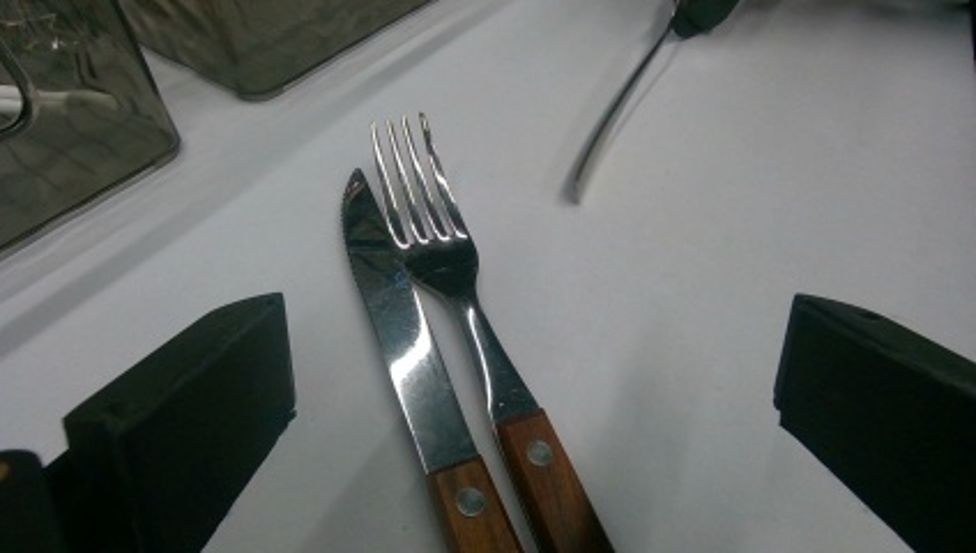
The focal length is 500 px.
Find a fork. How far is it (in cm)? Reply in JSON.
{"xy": [429, 229], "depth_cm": 16.4}
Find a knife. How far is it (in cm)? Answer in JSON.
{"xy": [468, 508], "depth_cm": 10.7}
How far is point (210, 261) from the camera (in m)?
0.151
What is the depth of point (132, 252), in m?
0.150
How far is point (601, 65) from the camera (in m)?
0.240
